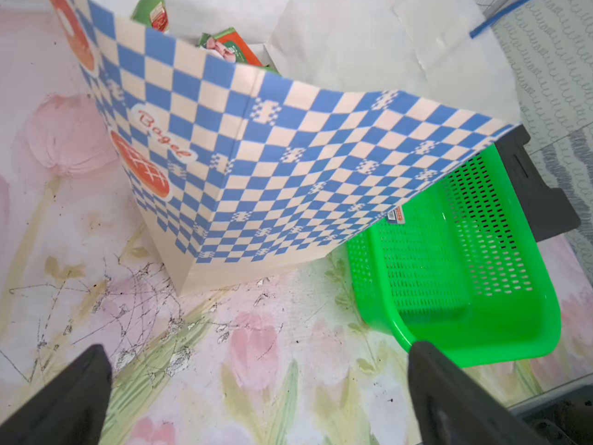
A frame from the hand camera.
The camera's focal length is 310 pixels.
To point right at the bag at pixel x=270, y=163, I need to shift five millimetres to the right and twenty-four millimetres up.
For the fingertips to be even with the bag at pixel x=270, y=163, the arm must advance eighty-six millimetres.
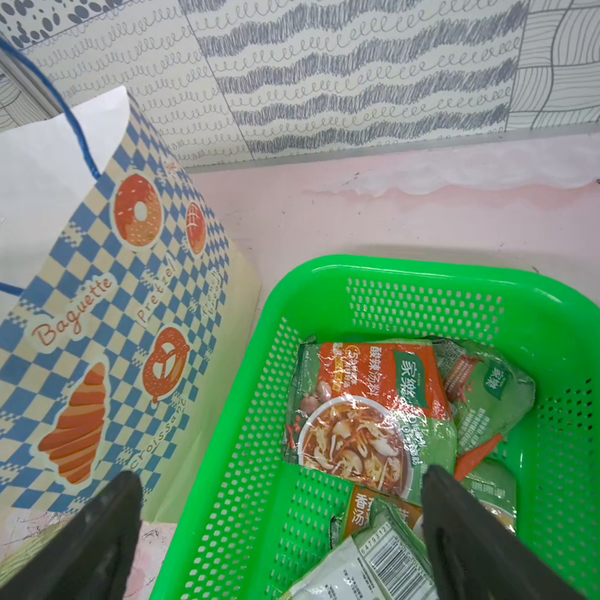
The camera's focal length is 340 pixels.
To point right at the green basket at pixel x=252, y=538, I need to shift twenty-three millimetres to the left and two hundred thirty-four millimetres down.
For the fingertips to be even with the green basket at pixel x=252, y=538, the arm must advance one hundred seventeen millimetres.
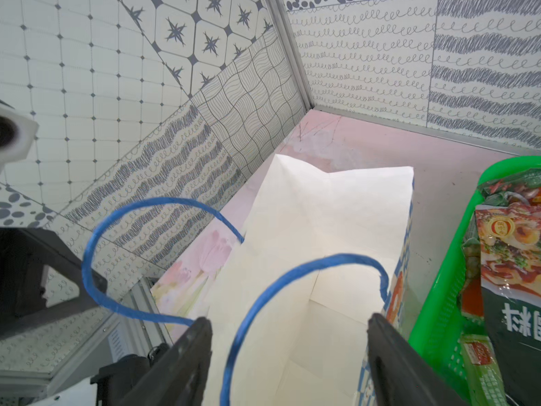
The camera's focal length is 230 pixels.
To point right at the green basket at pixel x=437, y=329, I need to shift one hundred ninety-one millimetres to the right and one hundred eighty-six millimetres down.
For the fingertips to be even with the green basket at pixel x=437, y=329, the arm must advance one hundred thirty millimetres.
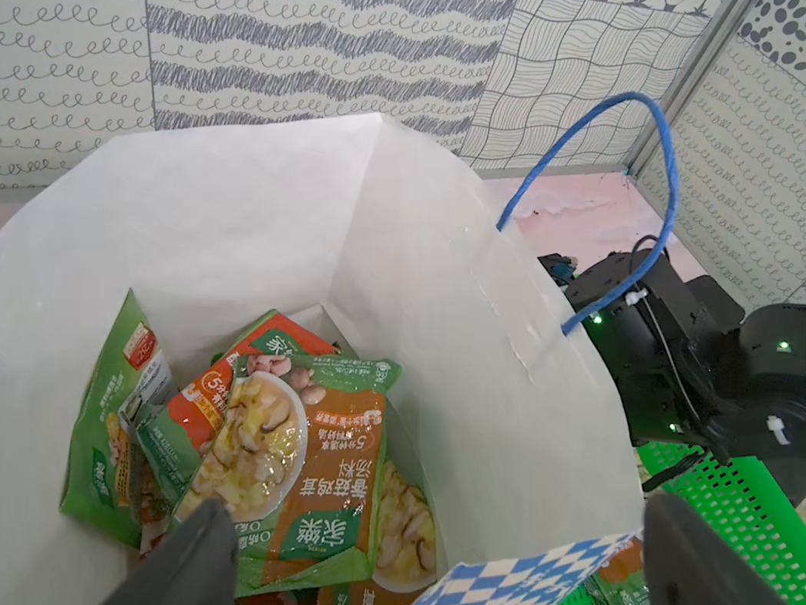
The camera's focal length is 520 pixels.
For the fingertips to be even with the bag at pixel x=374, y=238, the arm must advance two hundred eighty-seven millimetres.
